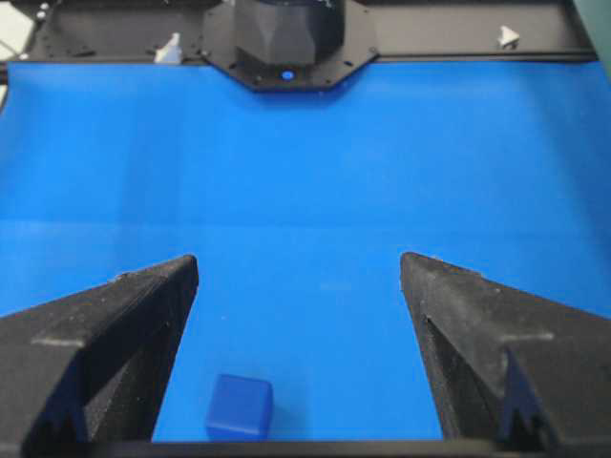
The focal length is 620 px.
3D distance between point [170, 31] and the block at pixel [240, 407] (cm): 50.1
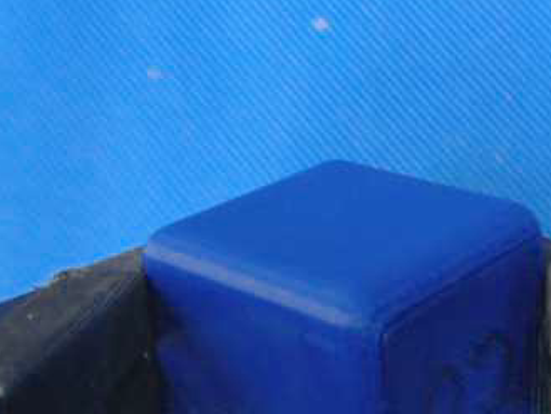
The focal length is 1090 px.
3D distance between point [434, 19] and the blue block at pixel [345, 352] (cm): 9.6
